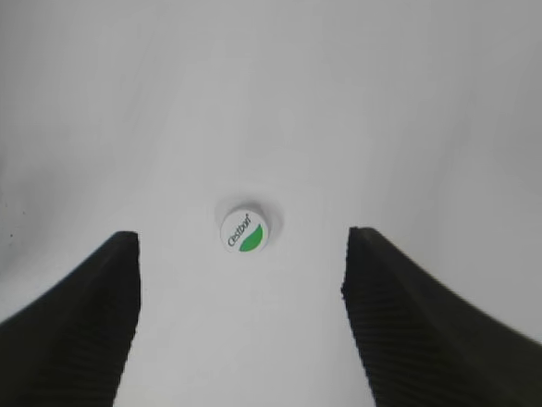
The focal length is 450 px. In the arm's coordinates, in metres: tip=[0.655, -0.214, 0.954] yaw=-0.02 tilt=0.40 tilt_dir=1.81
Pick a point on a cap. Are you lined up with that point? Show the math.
Cap: at (244, 229)
Spot straight below the gripper: (268, 193)
Offset right in the picture ≈ -0.016 m
Offset up in the picture ≈ -0.024 m
Picture right, in the arm's axes = (cos(yaw), sin(yaw)) = (cos(-0.02), sin(-0.02)) = (1.000, -0.020)
Picture up, in the arm's axes = (-sin(yaw), cos(yaw)) = (0.020, 1.000)
Move = offset right · picture right + offset up · picture up = -0.016 · (1.000, -0.020) + (-0.024) · (0.020, 1.000) = (-0.016, -0.024) m
Goal = tip + move = (0.655, -0.214) + (-0.016, -0.024) = (0.639, -0.238) m
Distance to move = √((-0.016)² + (-0.024)²) = 0.029 m
Lined up (within 0.02 m)? 0.029 ≥ 0.02, so no
